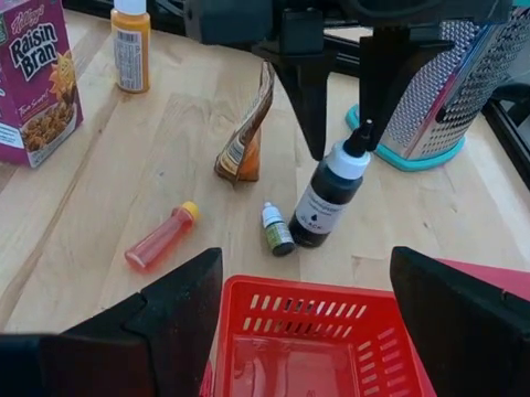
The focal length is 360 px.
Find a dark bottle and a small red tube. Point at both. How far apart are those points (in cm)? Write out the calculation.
Dark bottle: at (337, 180), depth ~ 25.9 cm
Small red tube: at (148, 251), depth ~ 25.2 cm
Gap in the image plane ~ 14.4 cm
Depth gap = 25.9 - 25.2 = 0.7 cm
Total distance = sqrt(gap in the image plane**2 + depth gap**2) = sqrt(14.4**2 + 0.7**2) = 14.4 cm
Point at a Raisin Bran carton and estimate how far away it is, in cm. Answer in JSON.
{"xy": [0, 39], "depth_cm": 21.4}
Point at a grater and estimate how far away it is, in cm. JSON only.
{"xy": [452, 87], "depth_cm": 34.4}
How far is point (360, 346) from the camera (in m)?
0.245
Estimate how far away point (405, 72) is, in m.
0.210
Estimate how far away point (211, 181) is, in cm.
32.7
